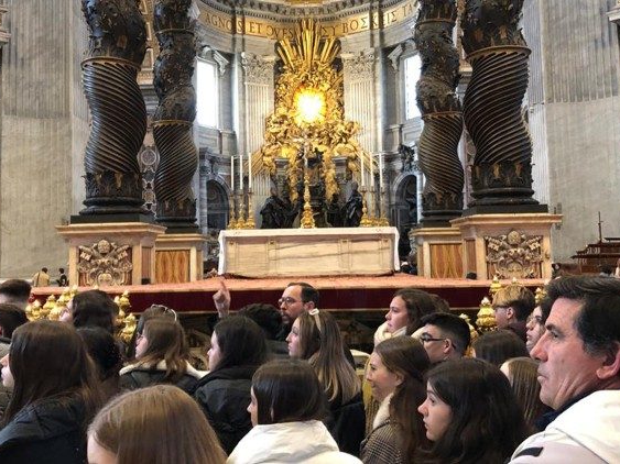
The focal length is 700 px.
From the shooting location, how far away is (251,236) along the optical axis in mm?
9926

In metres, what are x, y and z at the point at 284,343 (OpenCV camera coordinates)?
(-0.15, 0.66, 4.12)

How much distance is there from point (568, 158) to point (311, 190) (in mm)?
10131

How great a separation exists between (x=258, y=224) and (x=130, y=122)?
65.0 feet

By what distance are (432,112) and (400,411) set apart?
8991mm

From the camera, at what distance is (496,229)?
692 cm

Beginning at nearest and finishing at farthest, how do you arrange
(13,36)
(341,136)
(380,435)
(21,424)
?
(21,424), (380,435), (13,36), (341,136)

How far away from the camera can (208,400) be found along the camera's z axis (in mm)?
2833

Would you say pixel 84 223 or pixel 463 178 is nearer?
pixel 84 223

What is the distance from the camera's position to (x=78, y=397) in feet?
7.23

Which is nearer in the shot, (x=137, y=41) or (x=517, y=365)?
(x=517, y=365)

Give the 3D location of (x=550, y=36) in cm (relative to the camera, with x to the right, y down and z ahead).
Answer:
(606, -494, 1788)

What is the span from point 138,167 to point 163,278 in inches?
114

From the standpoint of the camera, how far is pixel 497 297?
444 cm

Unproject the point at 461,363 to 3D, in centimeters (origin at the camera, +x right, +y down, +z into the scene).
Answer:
(45, 39, 208)

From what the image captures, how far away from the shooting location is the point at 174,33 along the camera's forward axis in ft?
33.7

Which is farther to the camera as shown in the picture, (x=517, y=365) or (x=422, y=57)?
(x=422, y=57)

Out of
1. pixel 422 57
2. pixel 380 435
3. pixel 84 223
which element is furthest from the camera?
pixel 422 57

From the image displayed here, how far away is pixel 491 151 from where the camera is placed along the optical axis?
22.8 ft

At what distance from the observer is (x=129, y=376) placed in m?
3.06

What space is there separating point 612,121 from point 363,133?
12.5 meters

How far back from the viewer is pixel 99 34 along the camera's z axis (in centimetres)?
705

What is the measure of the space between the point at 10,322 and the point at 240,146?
969 inches
